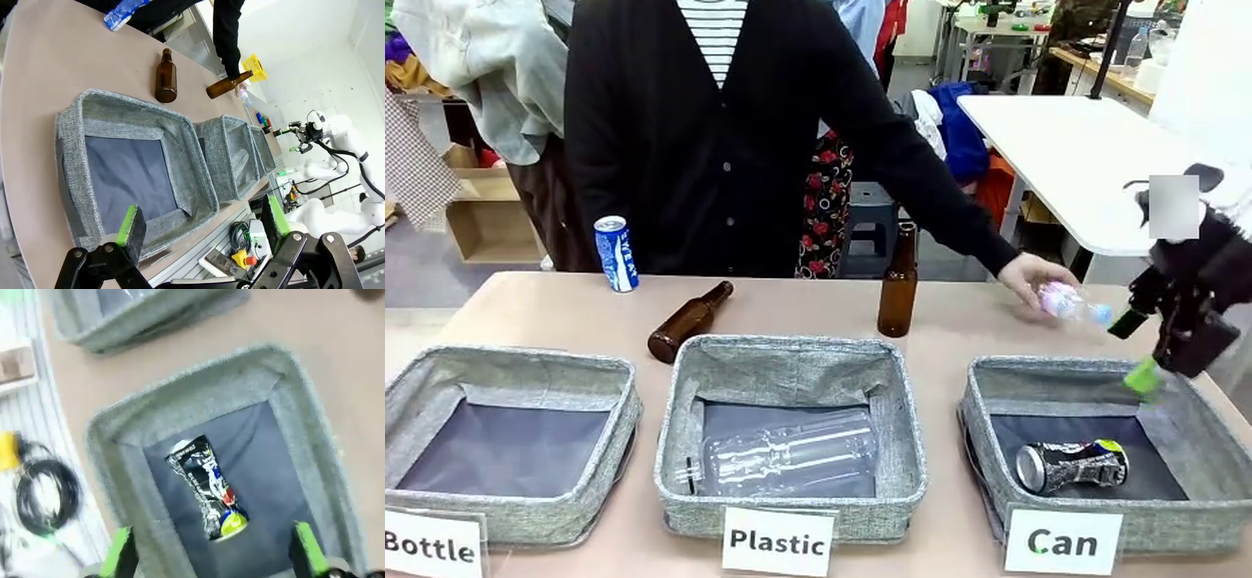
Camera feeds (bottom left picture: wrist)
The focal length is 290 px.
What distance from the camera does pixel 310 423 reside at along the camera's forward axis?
28.2 centimetres

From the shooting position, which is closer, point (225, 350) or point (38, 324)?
point (225, 350)

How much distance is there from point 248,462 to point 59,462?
14.95 inches

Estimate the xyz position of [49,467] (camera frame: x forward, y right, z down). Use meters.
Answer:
(0.510, -0.277, 0.062)

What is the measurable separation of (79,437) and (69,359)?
11.2cm

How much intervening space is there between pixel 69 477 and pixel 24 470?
0.107 metres

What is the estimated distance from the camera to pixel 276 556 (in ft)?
1.035

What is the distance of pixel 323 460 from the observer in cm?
27.8

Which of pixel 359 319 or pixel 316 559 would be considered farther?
pixel 359 319

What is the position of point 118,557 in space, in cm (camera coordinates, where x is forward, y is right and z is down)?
(11.1, -3.2, 5.2)

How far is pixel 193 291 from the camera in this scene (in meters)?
0.275

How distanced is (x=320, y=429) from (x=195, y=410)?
0.144 m

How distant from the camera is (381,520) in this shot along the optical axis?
30.1 centimetres

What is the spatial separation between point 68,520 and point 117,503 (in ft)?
0.917

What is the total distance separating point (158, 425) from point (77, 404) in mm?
123

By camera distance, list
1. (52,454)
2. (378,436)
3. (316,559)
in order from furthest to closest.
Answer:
1. (52,454)
2. (378,436)
3. (316,559)

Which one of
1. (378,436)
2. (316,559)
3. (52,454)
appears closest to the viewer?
(316,559)

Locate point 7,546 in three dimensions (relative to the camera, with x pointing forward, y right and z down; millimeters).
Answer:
(522, -419, 244)

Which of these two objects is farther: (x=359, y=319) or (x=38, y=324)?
(x=38, y=324)

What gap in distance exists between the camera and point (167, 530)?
0.338 m

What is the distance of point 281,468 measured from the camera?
319 mm

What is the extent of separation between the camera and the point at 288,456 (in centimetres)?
31.8

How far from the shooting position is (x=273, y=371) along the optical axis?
0.307m
